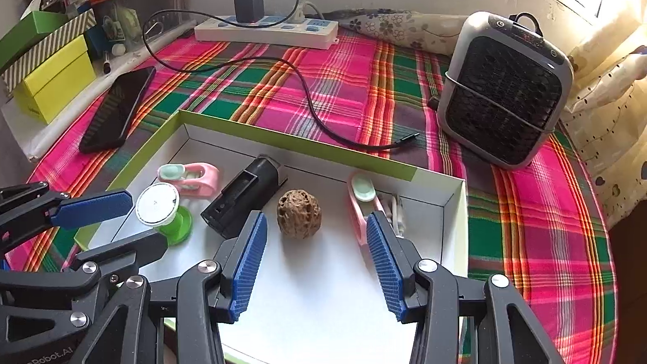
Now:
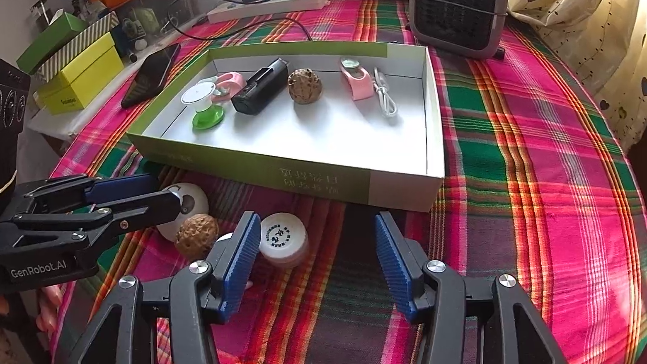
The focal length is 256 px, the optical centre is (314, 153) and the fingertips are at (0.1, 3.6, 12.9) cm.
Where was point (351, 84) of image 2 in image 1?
[360, 225]
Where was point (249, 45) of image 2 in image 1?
[231, 118]
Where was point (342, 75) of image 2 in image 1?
[349, 198]
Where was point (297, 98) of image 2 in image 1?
[287, 235]
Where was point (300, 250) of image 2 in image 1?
out of view
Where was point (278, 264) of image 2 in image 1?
out of view
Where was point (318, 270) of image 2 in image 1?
out of view
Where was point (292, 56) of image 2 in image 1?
[286, 152]
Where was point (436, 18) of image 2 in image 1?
[473, 116]
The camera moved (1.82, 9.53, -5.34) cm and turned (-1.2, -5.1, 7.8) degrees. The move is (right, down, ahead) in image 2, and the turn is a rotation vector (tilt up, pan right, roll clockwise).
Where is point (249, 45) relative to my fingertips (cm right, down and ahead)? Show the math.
In image 1: (231, 118)
Lens distortion: too large to triangulate
Estimated depth ≈ 25.1 cm
Right of the camera ≈ -7.0 cm
Down from the camera ≈ -11.5 cm
Offset = (right, down, depth) − fingertips = (-7.0, -11.5, 25.1) − (0.1, 3.6, 12.9) = (-7.1, -15.1, 12.2) cm
Would the fingertips close on that exact spot? no
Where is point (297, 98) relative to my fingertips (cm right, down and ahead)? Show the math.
In image 1: (287, 235)
Lens distortion: small
Corrected for the turn = (287, 235) rotated by (1.2, 5.1, -7.8) degrees = (321, 230)
Parallax in y = 230 − 98 = 132 px
Pixels from centre = 230 − 153 = 77 px
Depth = (focal length × move down − pixels from centre × move ahead) ÷ parallax = (256 × 9.53 − 77 × (-5.34)) ÷ 132 = (2439.68 − (-411.18)) ÷ 132 = 2850.86 ÷ 132 = 21.6 cm
Right of the camera = (x − centre x) × depth ÷ focal length = (297 − 314) × 21.6 ÷ 256 = -1.4 cm
Down from the camera = (y − centre y) × depth ÷ focal length = (98 − 153) × 21.6 ÷ 256 = -4.6 cm
Offset = (right, down, depth) − fingertips = (-1.4, -4.6, 21.6) − (0.1, 3.6, 12.9) = (-1.5, -8.2, 8.7) cm
Would the fingertips close on that exact spot? no
